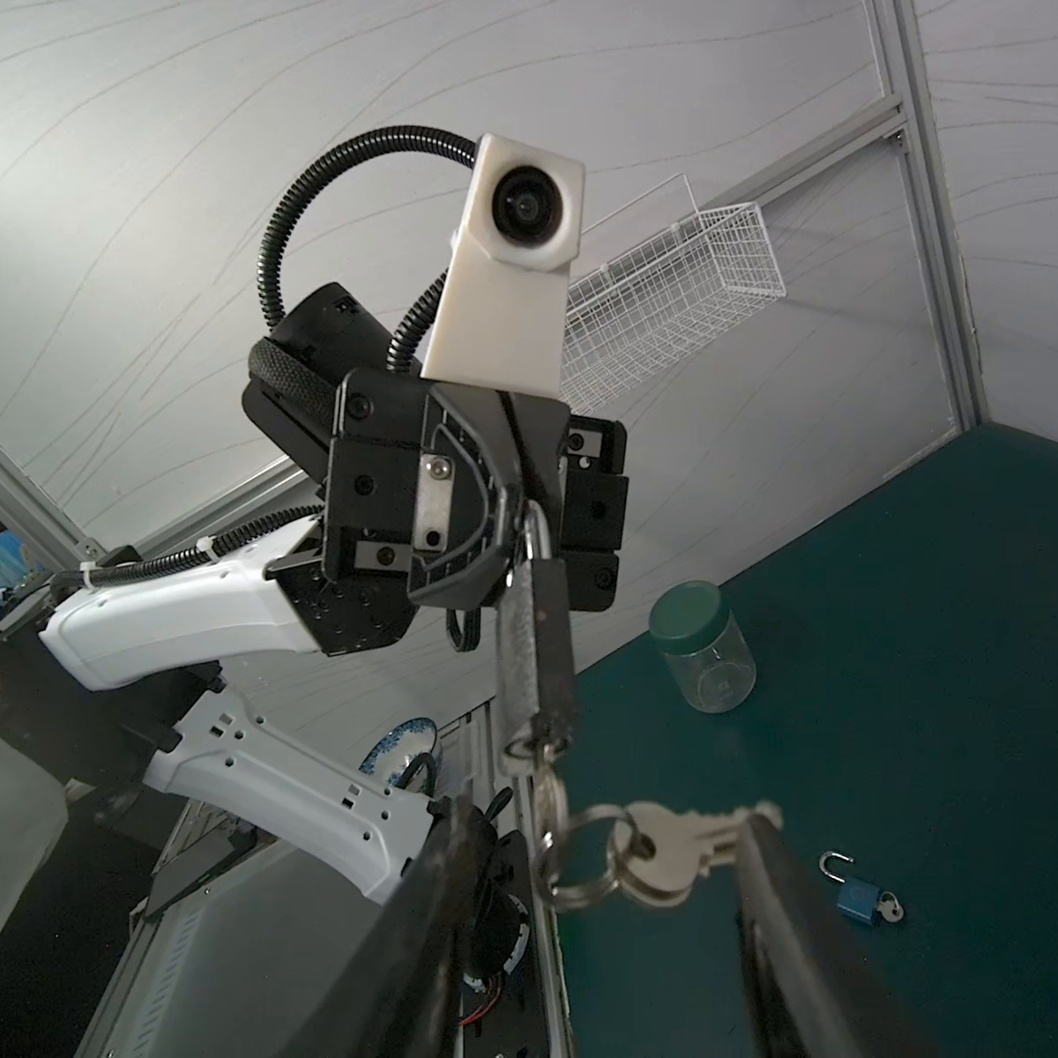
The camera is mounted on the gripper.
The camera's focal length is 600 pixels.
Query: To get to the padlock, must the green-lidded jar move right or left in the picture?
Result: Left
Query: Can you confirm whether the green-lidded jar is wider than 7 inches? Reply YES or NO.
Result: NO
Query: Which way does the padlock need to move relative to the camera to reach the green-lidded jar, farther or closer?
Result: Farther
